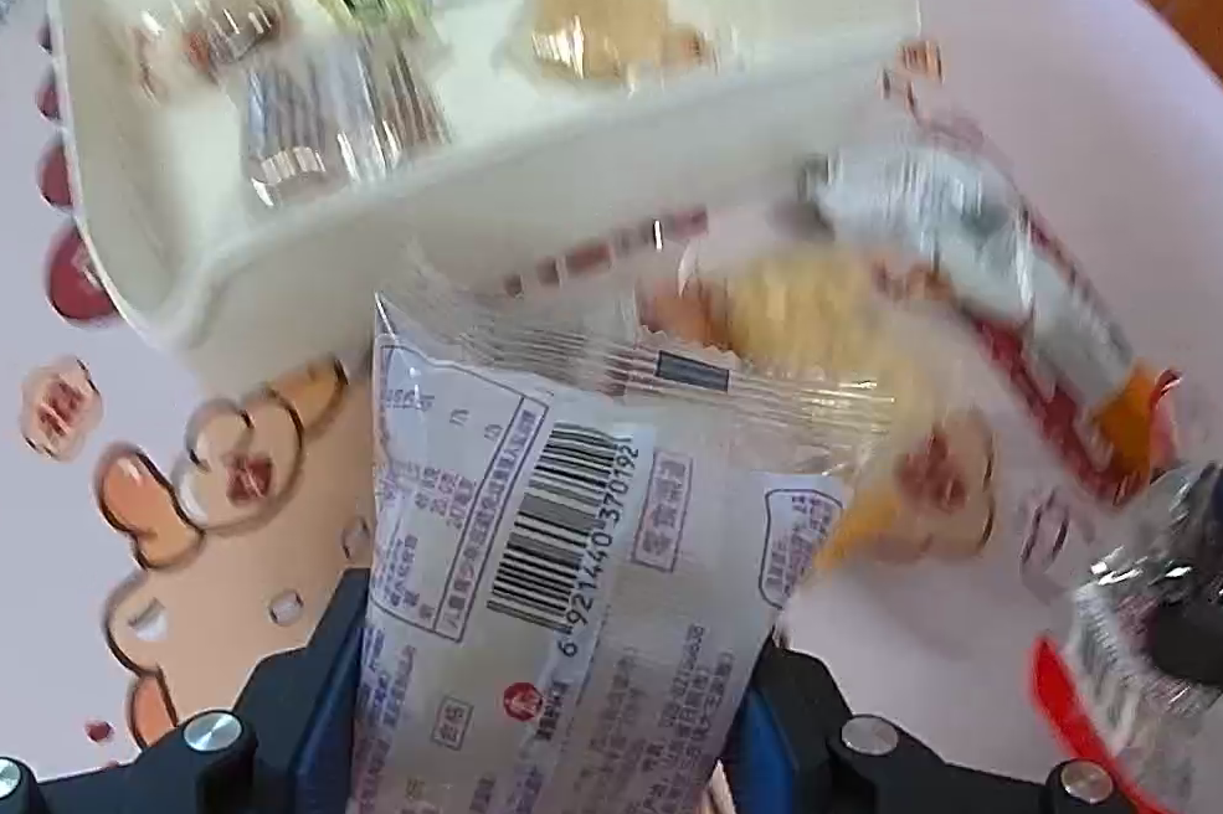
1. How long would the barcode at (x=558, y=510) be if I held it up to a ruler? Use a full sentence.
Along its longest axis, the barcode at (x=558, y=510) measures 0.026 m.
2. please estimate depth for the barcode at (x=558, y=510)
Use a full sentence.
The distance from the camera to the barcode at (x=558, y=510) is 0.094 m.
